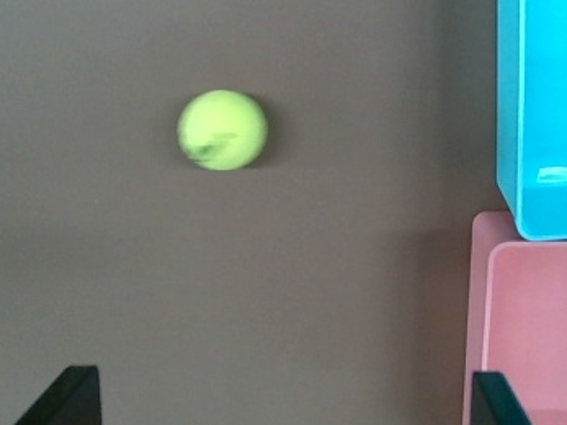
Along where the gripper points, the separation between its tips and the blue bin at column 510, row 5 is 321 mm.
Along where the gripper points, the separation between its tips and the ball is 341 mm.
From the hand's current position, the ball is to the left.
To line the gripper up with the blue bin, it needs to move 146 mm to the right.
